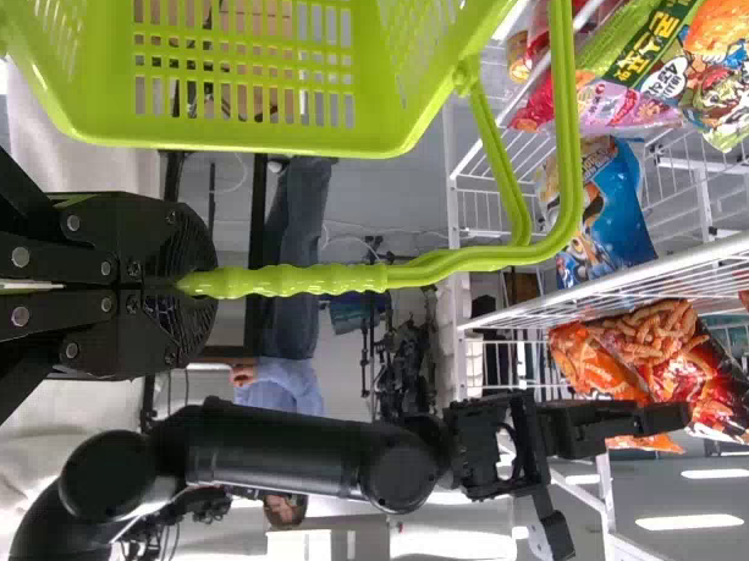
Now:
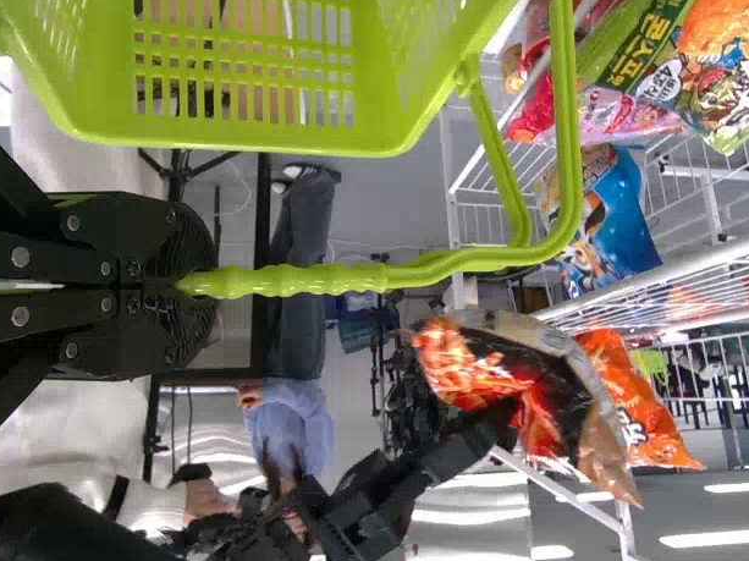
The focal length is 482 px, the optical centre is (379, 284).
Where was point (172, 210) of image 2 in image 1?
on the gripper
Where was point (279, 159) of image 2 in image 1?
hidden
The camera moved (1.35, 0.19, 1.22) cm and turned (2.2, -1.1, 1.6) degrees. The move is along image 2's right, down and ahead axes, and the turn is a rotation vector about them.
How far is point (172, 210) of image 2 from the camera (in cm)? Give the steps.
Match in image 1: it moves with the camera, so can't triangulate
Depth by eye ≈ 16.0 cm
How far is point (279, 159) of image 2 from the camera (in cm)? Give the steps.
Match in image 1: hidden, so can't triangulate
Depth by eye ≈ 201.9 cm
